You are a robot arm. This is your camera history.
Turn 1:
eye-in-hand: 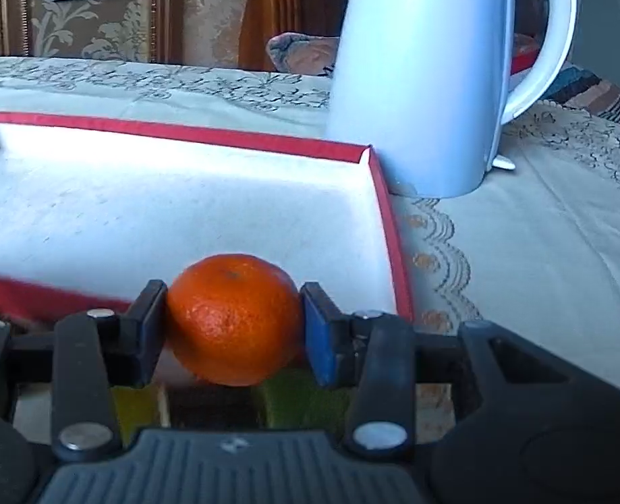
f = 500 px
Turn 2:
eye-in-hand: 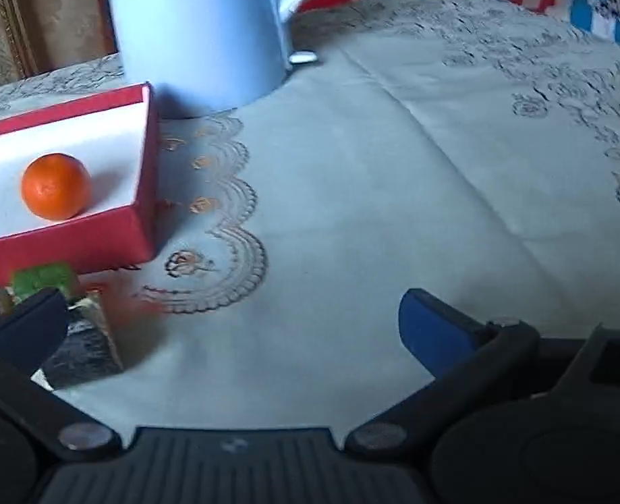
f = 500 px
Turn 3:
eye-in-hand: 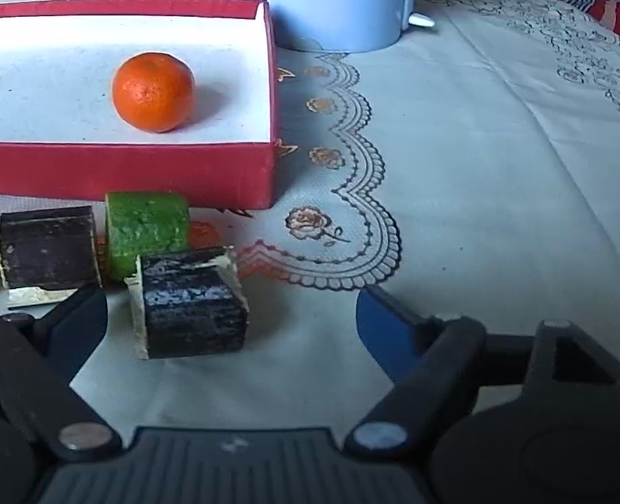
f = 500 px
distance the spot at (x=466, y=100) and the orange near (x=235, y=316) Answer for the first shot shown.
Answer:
~30.6 centimetres
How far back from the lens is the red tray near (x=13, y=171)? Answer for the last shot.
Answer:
~18.2 centimetres
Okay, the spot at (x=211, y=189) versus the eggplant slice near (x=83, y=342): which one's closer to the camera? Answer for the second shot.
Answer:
the eggplant slice near (x=83, y=342)
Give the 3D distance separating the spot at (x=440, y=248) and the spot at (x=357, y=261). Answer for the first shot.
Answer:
~6.4 centimetres
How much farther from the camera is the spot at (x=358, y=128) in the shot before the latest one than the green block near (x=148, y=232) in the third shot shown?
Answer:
17.3 centimetres
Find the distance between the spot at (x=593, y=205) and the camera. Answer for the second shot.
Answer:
~23.1 centimetres
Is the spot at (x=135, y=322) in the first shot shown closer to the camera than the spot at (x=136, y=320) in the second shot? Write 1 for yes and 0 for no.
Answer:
1
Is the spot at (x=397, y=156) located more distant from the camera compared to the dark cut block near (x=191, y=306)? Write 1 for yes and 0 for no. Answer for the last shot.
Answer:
1
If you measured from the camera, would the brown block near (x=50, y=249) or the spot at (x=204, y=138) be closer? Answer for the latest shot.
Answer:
the brown block near (x=50, y=249)
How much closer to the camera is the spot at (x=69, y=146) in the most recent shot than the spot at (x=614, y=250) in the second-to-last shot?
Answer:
2.9 centimetres
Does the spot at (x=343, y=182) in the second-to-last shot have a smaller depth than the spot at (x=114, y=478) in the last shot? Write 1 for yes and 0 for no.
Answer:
0
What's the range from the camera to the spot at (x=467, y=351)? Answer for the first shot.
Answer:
~8.4 centimetres
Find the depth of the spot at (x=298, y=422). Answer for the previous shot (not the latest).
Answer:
~16.3 centimetres
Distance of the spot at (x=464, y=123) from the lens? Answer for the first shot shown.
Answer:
~37.1 centimetres
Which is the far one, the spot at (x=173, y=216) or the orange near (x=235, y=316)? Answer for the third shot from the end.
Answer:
the spot at (x=173, y=216)
